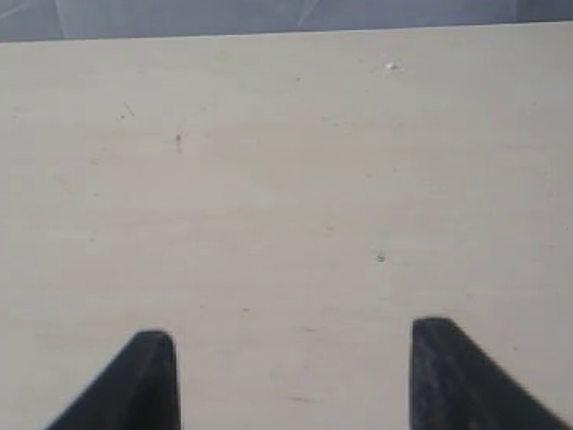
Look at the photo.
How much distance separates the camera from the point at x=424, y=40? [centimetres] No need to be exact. The distance from the camera to the point at x=424, y=40 is 66 centimetres.
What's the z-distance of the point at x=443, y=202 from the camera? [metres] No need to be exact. From where the picture was taken, the point at x=443, y=202 is about 0.47 metres away.
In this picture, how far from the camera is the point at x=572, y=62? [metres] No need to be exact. The point at x=572, y=62 is at a depth of 0.61 metres.
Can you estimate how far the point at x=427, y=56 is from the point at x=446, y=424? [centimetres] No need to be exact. In the real scene, the point at x=446, y=424 and the point at x=427, y=56 are separated by 56 centimetres, point to point.
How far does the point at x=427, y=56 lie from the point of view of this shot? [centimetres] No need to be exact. The point at x=427, y=56 is at a depth of 63 centimetres.
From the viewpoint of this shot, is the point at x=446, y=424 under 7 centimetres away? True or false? false
